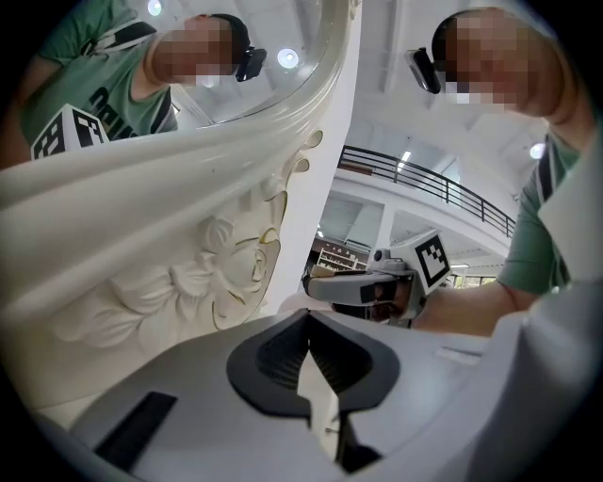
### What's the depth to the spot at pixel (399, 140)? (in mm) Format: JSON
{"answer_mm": 3386}

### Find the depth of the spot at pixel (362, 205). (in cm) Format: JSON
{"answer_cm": 297.7}

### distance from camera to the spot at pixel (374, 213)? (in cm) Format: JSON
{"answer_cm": 303.7}

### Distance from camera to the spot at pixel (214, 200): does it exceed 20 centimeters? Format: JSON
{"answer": false}

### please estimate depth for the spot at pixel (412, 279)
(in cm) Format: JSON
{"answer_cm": 13.9}

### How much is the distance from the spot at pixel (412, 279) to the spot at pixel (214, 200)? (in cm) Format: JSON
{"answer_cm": 20.3}

